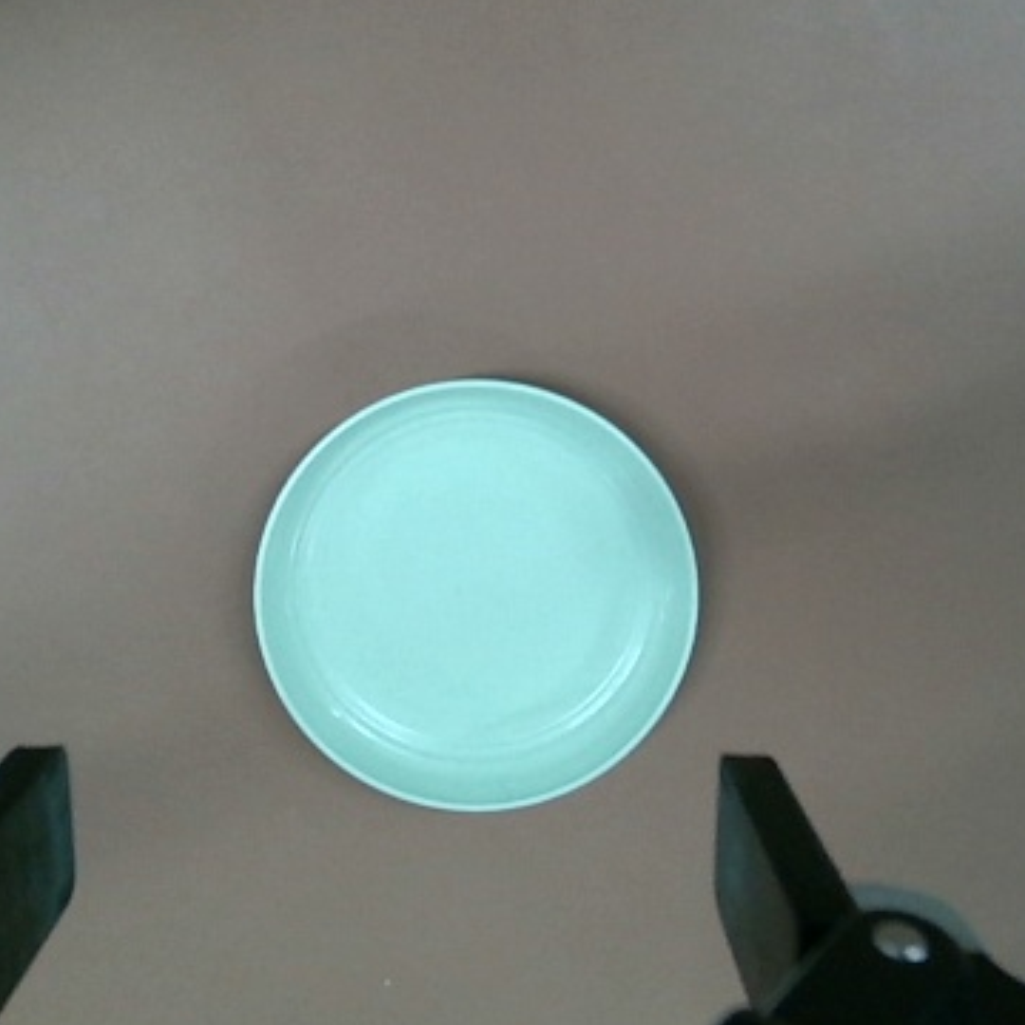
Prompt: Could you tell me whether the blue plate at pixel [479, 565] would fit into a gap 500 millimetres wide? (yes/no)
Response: Yes

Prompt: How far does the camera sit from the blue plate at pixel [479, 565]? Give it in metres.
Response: It's roughly 0.511 metres from the lens.

